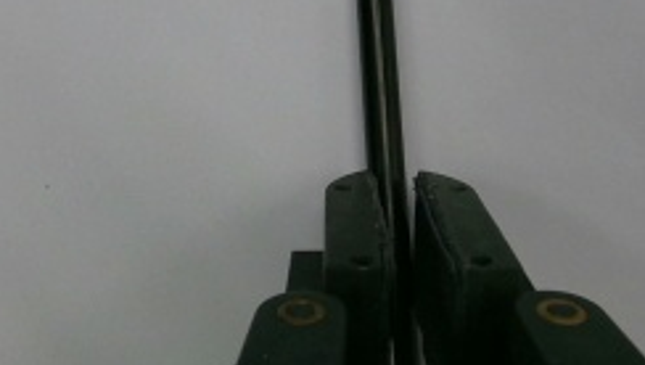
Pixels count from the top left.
- shallower of the spot at pixel (302, 130) and the spot at pixel (278, 308): the spot at pixel (278, 308)
- the spot at pixel (453, 78) depth: 117 mm
- distance camera to the spot at pixel (19, 157): 119 mm
- the spot at pixel (302, 197) behind the spot at pixel (511, 321) (depth): 45 mm
- distance from camera to the spot at pixel (281, 347): 63 mm
